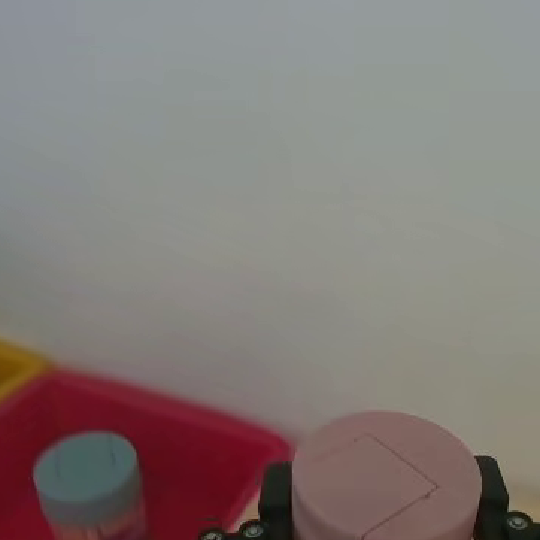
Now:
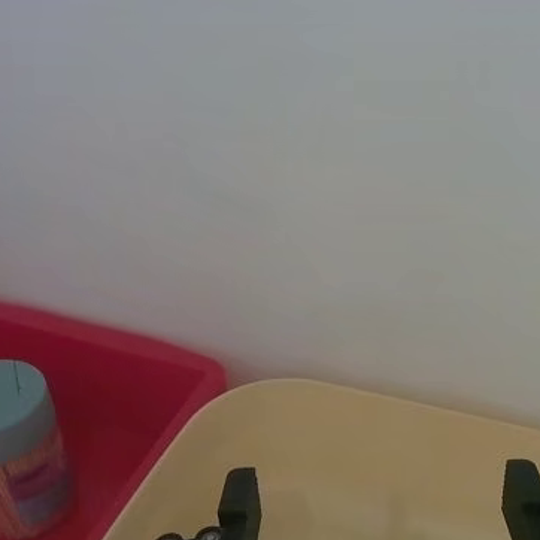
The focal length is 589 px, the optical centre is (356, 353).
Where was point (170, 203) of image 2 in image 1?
[248, 300]
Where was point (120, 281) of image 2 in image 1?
[199, 362]
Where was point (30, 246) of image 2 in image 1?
[123, 331]
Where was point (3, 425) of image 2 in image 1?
[101, 493]
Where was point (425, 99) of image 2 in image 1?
[472, 223]
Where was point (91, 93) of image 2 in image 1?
[187, 210]
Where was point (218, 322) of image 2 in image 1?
[284, 402]
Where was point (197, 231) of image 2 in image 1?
[270, 324]
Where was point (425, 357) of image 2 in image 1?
[471, 439]
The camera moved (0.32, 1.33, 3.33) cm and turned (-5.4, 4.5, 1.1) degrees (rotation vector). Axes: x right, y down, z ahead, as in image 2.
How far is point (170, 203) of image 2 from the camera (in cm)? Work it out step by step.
Same point in image 1: (248, 300)
Lens distortion: small
With the camera's turn undone = (248, 300) rotated by (5.4, -4.5, -1.1) degrees = (196, 245)
Shift in y = 245 − 203 = 42 px
Pixels from centre = 245 − 353 = -108 px
Depth = (focal length × move down − pixels from centre × move ahead) ÷ shift = (589 × 1.33 − (-108) × 3.33) ÷ 42 = (783.37 − (-359.64)) ÷ 42 = 1143.01 ÷ 42 = 27.2 cm
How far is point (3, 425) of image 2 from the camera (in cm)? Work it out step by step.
Same point in image 1: (101, 493)
Lens distortion: small
With the camera's turn undone = (101, 493) rotated by (5.4, -4.5, -1.1) degrees = (52, 445)
Shift in x = 52 − 3 = 49 px
Pixels from centre = 52 − 356 = -304 px
Depth = (focal length × move right − pixels from centre × move ahead) ÷ shift = (589 × 0.32 − (-304) × 3.33) ÷ 49 = (188.48 − (-1012.32)) ÷ 49 = 1200.8 ÷ 49 = 24.5 cm
